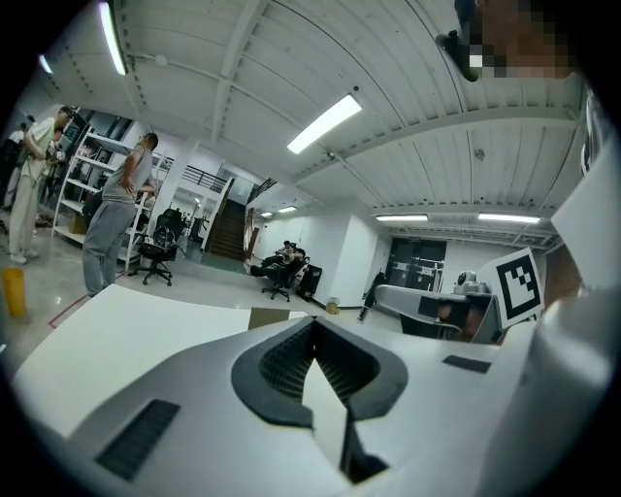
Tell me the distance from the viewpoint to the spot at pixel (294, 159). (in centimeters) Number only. 269.9
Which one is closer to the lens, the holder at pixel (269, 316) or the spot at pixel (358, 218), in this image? holder at pixel (269, 316)
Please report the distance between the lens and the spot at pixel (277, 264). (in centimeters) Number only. 371.2
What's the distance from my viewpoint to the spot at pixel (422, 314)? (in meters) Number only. 0.125
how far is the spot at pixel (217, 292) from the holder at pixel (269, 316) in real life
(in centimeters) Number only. 263.2
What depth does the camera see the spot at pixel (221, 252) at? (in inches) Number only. 174.2
